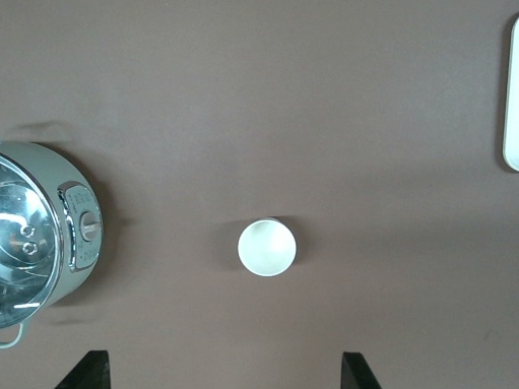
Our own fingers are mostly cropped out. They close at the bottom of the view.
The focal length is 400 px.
Query: How far does the hand need to go straight ahead to be even with the white cup at (265, 245)? Answer in millimetres. No need to be exact.
Result: Roughly 399 millimetres.
Query: How big is the sideways gap from the hand to the white cup at (265, 245), and which way? Answer in millimetres. No need to be exact.
Result: 32 millimetres to the right.
